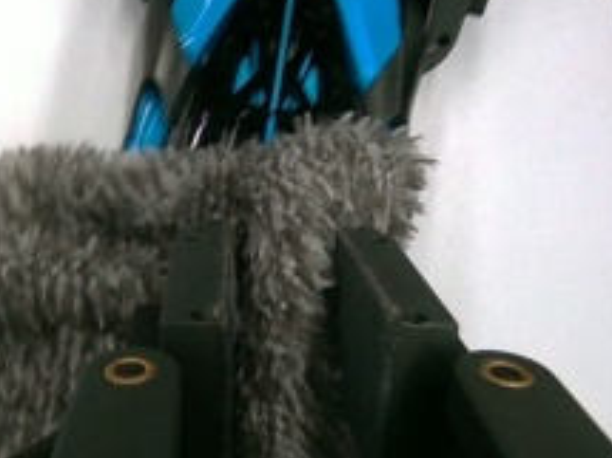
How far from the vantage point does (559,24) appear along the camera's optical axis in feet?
0.623

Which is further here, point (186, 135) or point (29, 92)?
point (29, 92)

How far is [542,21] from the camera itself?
18.9 centimetres

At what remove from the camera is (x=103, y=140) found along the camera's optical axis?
0.517 feet

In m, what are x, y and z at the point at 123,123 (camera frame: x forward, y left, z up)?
(0.160, 0.049, 0.028)

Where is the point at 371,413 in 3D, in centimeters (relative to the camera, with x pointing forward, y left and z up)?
(8.0, -0.8, -2.3)

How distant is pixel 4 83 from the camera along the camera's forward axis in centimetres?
15.9

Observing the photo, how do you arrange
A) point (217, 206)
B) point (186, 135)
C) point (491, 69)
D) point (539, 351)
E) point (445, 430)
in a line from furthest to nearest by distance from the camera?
point (491, 69) > point (539, 351) > point (186, 135) > point (217, 206) > point (445, 430)

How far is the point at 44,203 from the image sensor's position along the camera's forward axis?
10.7 centimetres

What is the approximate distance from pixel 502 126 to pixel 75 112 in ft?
0.379

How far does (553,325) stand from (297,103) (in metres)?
0.083

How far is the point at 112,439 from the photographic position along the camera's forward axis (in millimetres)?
57

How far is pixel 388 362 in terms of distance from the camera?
7.5cm

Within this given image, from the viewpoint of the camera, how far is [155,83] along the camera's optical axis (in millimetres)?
136

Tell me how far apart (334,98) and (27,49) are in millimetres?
89

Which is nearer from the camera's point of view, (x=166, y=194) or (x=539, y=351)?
(x=166, y=194)

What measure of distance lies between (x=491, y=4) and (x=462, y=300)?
0.296ft

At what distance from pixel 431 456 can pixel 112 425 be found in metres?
0.040

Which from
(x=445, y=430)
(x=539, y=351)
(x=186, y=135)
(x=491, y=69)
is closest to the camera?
(x=445, y=430)

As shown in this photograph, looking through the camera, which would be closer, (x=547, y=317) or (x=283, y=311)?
(x=283, y=311)

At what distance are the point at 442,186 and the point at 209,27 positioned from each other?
0.238ft

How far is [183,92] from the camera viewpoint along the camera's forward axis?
135mm

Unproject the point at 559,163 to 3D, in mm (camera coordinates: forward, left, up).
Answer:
(174, -66, 17)
